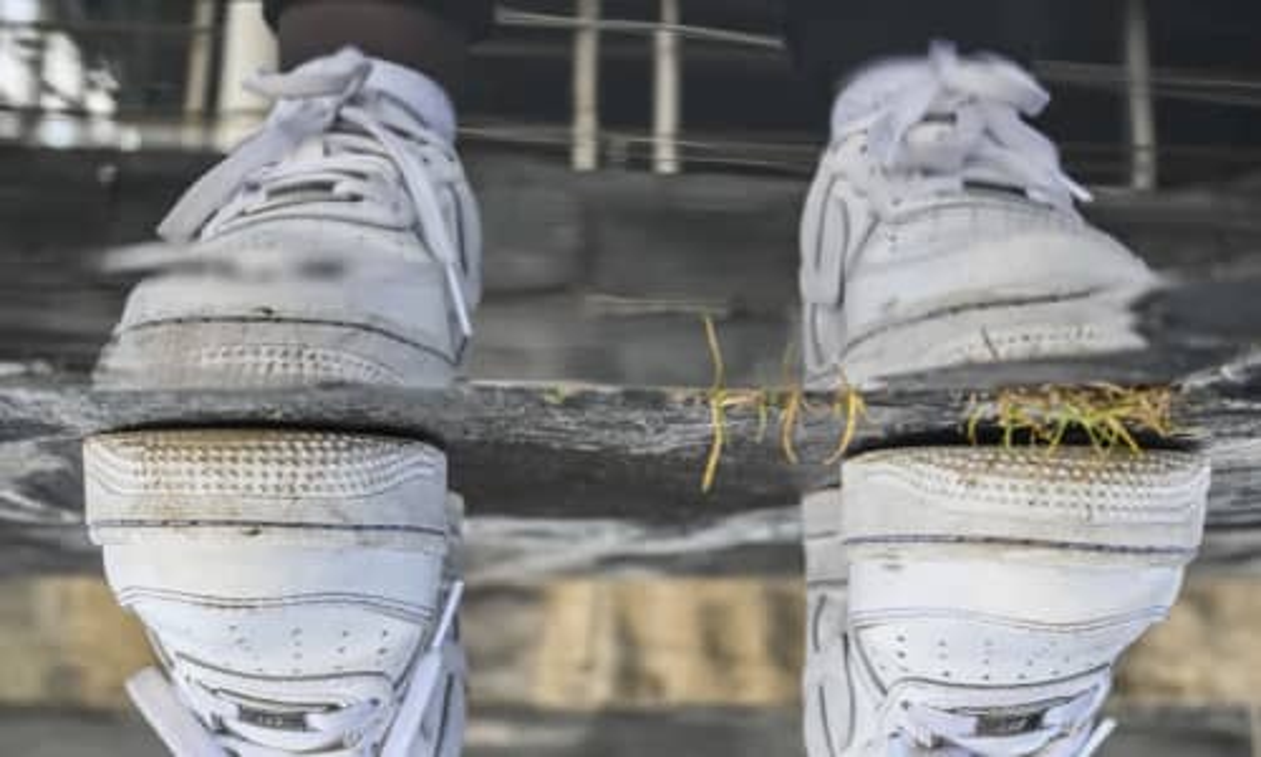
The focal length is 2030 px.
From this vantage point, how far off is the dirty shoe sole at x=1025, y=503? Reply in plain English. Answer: Roughly 566 mm from the viewpoint.
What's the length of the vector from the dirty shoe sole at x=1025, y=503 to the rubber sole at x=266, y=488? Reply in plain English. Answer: Around 211 mm.
